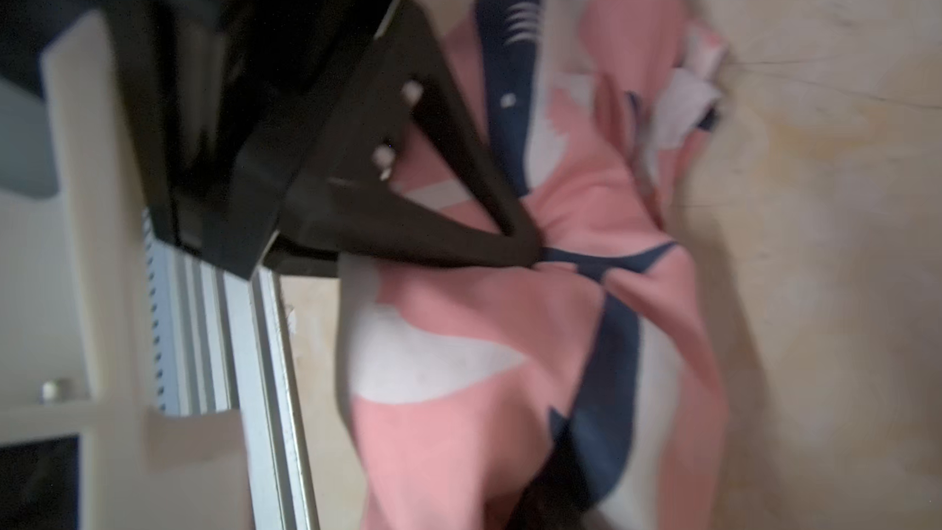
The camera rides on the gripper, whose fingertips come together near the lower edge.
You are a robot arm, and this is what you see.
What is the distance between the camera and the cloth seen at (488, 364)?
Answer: 3.1 inches.
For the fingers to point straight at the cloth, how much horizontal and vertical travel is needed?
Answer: Right: 0.0 inches / up: 1.7 inches.
